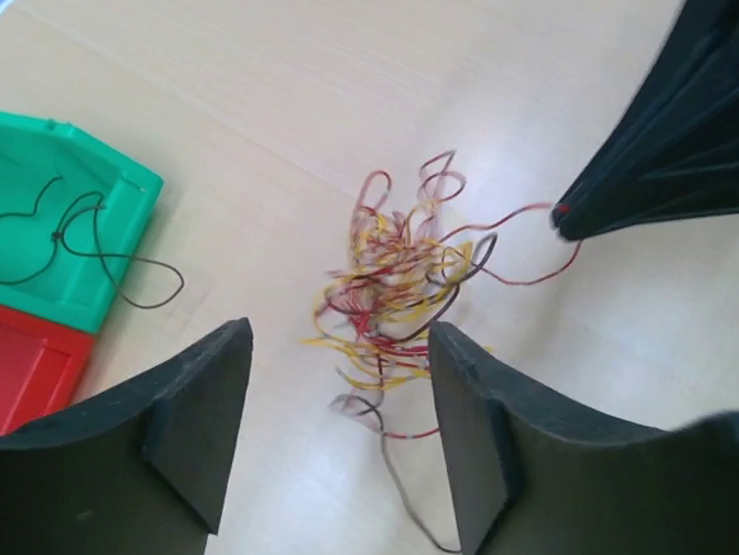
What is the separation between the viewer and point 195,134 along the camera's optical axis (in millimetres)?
399

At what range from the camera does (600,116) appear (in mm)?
369

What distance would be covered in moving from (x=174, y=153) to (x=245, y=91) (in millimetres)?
78

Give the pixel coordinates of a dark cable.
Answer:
[68,235]

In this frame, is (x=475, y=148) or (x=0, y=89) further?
(x=0, y=89)

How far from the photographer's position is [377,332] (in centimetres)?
33.6

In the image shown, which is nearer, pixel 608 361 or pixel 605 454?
pixel 605 454

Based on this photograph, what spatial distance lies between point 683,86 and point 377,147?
0.23 metres

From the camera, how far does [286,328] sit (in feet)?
1.13

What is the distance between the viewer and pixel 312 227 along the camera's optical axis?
0.36 metres

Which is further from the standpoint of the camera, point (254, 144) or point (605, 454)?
point (254, 144)

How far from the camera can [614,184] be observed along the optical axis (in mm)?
189

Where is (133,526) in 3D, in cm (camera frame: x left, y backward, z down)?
(3.5, -7.2, 3.7)

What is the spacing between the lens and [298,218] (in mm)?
368

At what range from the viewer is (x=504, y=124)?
1.230 ft

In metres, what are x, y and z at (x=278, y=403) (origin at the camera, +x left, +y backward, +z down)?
(0.060, -0.329, 0.083)

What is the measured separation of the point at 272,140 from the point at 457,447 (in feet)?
1.08

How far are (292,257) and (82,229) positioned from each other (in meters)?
0.17
